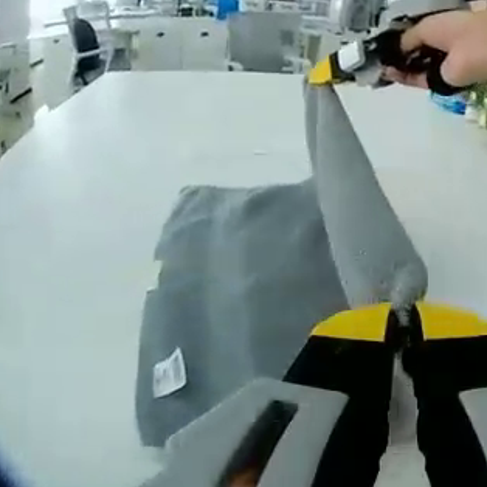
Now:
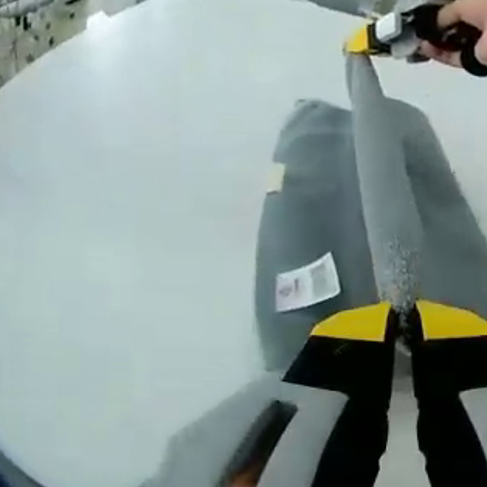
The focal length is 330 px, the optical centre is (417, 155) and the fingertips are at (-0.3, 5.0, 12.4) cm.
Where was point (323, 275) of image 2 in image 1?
[179, 365]
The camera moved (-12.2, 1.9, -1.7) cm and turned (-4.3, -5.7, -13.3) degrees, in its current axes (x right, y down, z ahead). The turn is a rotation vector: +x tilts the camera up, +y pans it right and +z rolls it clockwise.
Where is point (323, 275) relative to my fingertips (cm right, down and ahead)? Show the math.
Match in image 1: (179, 365)
Lens distortion: too large to triangulate
Estimated depth ≈ 19.9 cm
Right of the camera ≈ -6.1 cm
Down from the camera ≈ 7.8 cm
Offset = (right, down, depth) - fingertips = (-6.1, 7.8, 19.9) - (-0.3, 5.0, 12.4) = (-5.8, 2.8, 7.5) cm
Between the fingers? no
